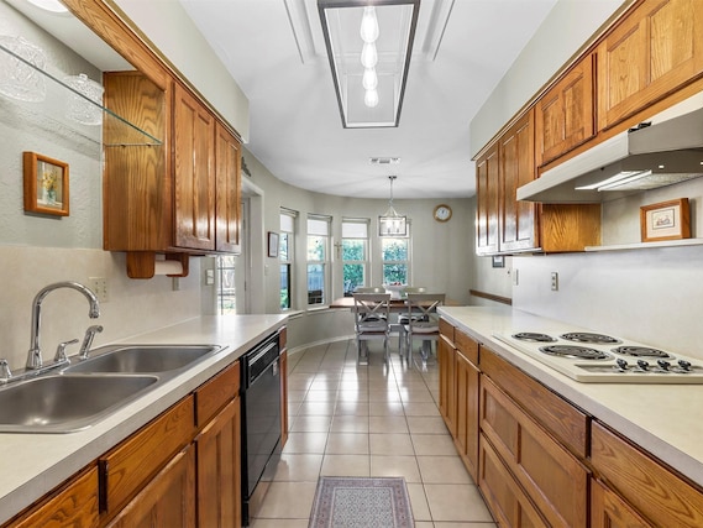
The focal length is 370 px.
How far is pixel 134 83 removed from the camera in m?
1.68

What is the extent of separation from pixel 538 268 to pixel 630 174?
130 cm

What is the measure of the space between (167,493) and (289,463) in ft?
4.78

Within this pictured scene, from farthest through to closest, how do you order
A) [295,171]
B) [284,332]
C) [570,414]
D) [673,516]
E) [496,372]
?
[295,171] > [284,332] > [496,372] > [570,414] > [673,516]

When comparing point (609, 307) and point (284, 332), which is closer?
point (609, 307)

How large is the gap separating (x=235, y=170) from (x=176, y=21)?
3.30 ft

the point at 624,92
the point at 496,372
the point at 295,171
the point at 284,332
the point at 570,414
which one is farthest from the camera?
the point at 295,171

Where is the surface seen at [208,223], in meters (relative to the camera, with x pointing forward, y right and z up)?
(2.12, -0.82, 0.23)

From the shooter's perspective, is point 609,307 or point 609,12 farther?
point 609,307

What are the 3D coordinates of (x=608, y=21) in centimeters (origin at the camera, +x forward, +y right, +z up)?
(144, 100, 95)

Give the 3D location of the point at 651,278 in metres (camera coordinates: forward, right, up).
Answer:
(1.57, 1.28, -0.06)

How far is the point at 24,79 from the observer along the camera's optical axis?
1.13m

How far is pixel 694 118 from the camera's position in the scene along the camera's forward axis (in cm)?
102

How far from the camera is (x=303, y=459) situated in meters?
2.41

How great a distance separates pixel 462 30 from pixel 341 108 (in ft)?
2.69

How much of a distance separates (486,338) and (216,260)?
8.51 ft

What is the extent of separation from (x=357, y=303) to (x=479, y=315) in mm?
2340

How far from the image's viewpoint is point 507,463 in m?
1.58

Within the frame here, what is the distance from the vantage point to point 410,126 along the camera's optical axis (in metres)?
3.28

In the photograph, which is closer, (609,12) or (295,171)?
(609,12)

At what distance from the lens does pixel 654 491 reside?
784 millimetres

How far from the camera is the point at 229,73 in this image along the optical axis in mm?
2340

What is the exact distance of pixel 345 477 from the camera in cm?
220
